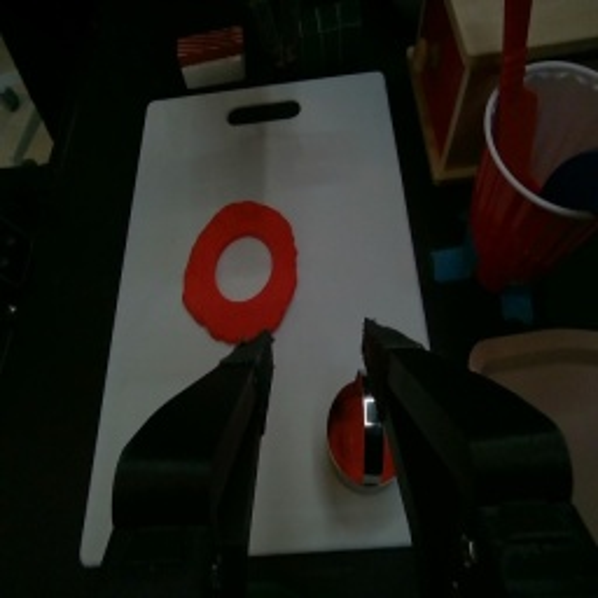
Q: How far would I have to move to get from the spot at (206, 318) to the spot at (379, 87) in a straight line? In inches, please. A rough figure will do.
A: roughly 11 inches
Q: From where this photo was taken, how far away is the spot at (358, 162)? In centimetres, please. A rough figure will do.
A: roughly 38 centimetres
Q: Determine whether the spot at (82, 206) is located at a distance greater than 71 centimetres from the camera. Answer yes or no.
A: no
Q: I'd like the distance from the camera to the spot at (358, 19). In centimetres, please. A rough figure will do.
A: roughly 42 centimetres
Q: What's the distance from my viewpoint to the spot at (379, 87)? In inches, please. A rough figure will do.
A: roughly 17 inches
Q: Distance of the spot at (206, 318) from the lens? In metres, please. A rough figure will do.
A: roughly 0.32 metres
